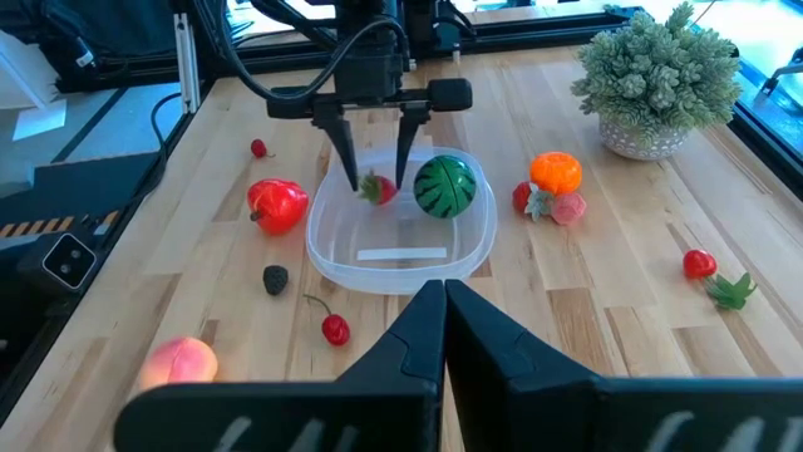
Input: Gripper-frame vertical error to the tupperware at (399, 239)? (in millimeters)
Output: Down: 104 millimeters.
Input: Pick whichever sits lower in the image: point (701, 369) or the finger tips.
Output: Point (701, 369).
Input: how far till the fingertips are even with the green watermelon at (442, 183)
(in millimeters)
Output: Approx. 275 millimeters.
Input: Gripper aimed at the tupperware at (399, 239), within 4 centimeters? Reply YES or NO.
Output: NO.
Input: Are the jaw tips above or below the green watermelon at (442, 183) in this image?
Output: Below.
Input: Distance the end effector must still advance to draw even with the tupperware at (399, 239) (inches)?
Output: Approx. 11.6 inches.
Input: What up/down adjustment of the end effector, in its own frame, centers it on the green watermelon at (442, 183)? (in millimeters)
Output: Down: 40 millimeters.
